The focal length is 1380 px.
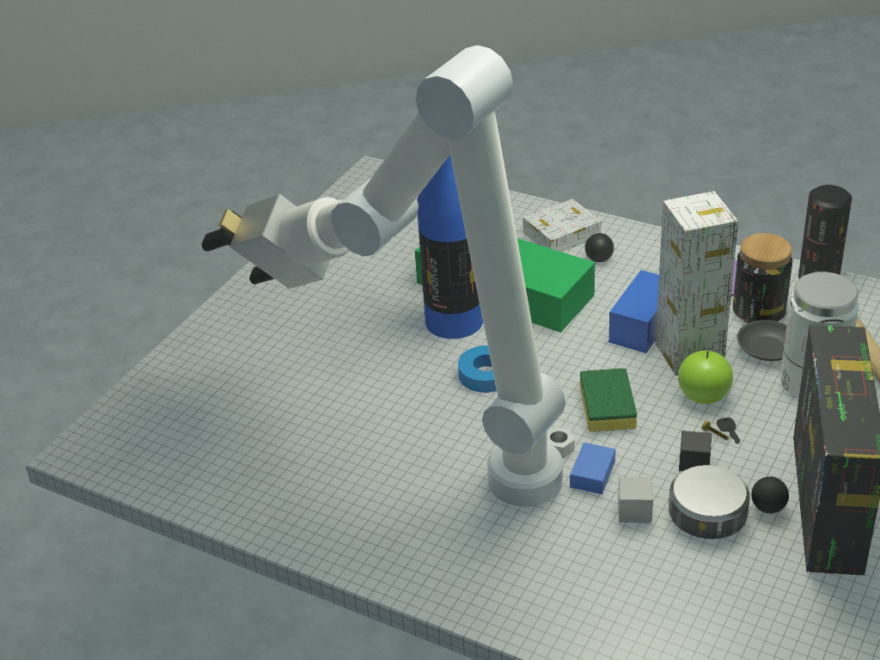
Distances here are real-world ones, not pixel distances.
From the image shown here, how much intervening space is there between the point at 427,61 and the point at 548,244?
2351 millimetres

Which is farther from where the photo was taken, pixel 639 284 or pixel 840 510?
pixel 639 284

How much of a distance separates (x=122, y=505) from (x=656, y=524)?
1.961 feet

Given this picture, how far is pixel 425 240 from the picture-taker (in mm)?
1692

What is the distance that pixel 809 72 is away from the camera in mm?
4039

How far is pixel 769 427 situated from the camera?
1.608 meters

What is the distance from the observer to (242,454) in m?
1.618

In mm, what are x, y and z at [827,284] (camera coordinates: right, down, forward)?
(444, -53, 1584)

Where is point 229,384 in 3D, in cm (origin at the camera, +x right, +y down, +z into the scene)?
(-26.3, 6.8, 172.0)

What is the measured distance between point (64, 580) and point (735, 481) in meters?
1.547

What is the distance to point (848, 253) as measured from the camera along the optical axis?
331.4 centimetres

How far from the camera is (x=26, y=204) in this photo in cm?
368.2

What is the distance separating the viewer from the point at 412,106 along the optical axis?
4001mm

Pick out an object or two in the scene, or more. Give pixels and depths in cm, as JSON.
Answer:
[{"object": "nut", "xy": [562, 437], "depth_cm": 160.1}, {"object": "block", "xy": [694, 449], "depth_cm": 153.6}]

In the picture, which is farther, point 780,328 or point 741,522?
point 780,328

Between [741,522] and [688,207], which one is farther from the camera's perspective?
[688,207]

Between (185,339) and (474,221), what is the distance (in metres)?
0.597

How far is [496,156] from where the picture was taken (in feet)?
4.302
